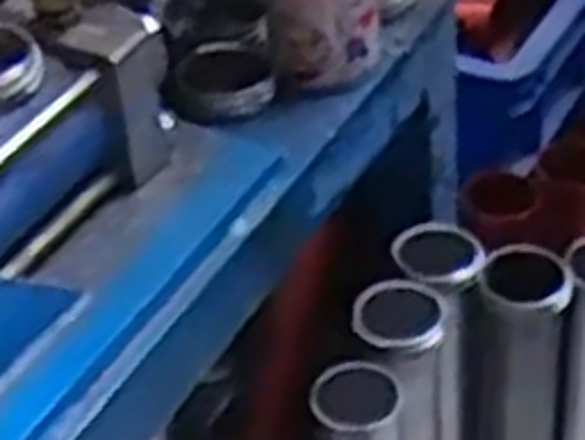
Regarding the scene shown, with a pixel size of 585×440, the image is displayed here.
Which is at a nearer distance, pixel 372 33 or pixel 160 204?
pixel 160 204

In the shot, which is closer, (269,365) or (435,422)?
(435,422)

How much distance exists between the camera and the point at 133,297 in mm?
669

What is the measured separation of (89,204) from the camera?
69.5cm

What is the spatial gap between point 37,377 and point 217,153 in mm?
172

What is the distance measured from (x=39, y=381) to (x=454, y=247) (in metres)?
0.377

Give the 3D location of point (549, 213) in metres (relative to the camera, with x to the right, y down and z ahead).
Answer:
(0.174, -0.005, 0.936)

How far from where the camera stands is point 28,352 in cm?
62.8

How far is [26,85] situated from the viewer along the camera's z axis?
65.8cm

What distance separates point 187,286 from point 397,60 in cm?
22.7

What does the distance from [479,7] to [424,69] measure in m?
0.163

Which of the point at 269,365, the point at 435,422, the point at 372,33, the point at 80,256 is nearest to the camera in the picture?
the point at 80,256

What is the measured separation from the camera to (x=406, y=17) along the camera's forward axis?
0.849m

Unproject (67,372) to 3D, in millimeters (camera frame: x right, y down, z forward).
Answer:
(-101, 68, 633)

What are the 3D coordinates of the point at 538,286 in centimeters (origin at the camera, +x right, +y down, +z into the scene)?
(16.3, 4.4, 92.0)

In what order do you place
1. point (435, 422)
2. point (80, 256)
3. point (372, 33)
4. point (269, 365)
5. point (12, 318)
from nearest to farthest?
point (12, 318)
point (80, 256)
point (372, 33)
point (435, 422)
point (269, 365)

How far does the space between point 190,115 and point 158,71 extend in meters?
0.068

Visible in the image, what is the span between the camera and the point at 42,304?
62.9 cm

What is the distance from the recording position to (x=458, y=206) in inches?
37.39

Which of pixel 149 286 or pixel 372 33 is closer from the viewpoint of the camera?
pixel 149 286

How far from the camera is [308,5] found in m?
0.766

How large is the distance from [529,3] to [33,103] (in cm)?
56.9

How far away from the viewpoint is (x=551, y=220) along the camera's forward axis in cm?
93.5
